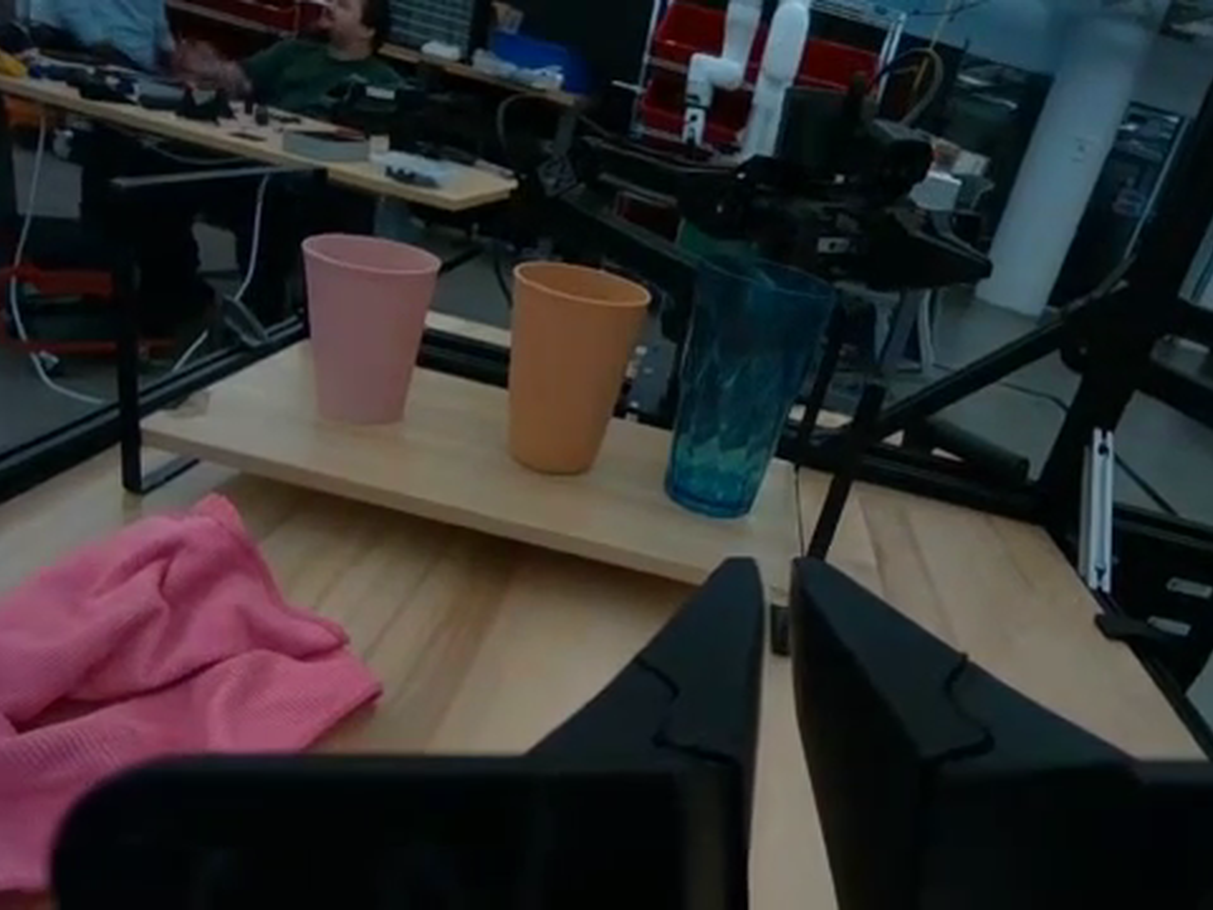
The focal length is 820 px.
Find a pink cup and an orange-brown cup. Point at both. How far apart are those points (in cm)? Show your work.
Pink cup: at (367, 274), depth ≈ 48.7 cm
Orange-brown cup: at (574, 304), depth ≈ 47.4 cm
Offset in the image plane ≈ 12.8 cm
Depth offset = 48.7 - 47.4 = 1.3 cm
Total distance = √(offset in the image plane² + depth offset²) = √(12.8² + 1.3²) = 12.9 cm
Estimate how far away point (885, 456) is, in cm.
83.2
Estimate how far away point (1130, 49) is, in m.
4.28
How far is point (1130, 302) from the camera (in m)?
0.74
